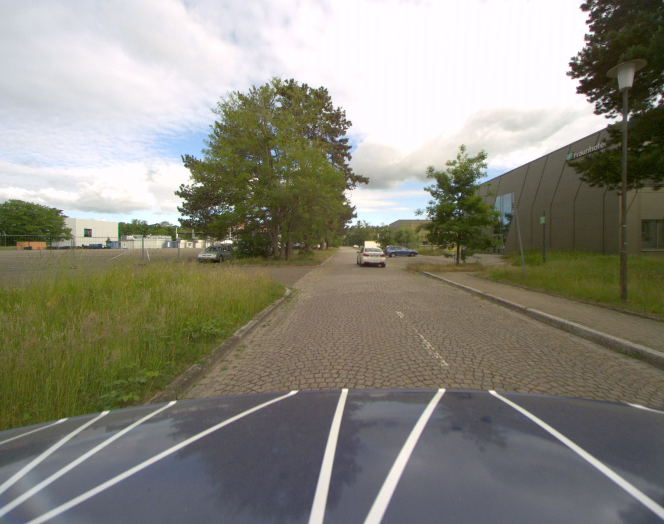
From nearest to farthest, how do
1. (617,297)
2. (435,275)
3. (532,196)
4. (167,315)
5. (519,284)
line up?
(167,315) < (617,297) < (519,284) < (435,275) < (532,196)

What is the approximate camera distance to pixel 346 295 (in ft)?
31.1

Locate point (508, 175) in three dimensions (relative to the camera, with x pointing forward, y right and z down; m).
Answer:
(32.31, 20.89, -10.25)

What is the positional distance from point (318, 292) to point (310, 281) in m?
3.71

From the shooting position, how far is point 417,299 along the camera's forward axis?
28.7 feet

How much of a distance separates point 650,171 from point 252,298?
12.5m

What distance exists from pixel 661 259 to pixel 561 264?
811 cm

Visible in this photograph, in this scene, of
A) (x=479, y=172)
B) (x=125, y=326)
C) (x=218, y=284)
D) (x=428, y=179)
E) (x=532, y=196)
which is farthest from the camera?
(x=532, y=196)

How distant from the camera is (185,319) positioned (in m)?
4.80

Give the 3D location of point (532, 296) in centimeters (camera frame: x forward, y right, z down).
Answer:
(866, 623, 106)

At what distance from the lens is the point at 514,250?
27.2 m

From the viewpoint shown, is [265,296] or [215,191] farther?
[215,191]

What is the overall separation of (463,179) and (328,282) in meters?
11.2

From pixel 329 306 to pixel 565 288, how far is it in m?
7.15

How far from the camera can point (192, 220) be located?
26.5m

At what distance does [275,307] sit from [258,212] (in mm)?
15594

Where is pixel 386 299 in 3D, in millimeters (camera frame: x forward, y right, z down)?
(8669, 1659, 1107)

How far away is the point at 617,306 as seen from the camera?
6273 mm

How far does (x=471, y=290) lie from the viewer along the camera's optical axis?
10.0m

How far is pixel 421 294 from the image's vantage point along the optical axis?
9.78m

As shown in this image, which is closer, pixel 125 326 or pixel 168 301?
pixel 125 326

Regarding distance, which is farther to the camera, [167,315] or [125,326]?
[167,315]

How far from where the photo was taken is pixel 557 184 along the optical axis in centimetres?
2478
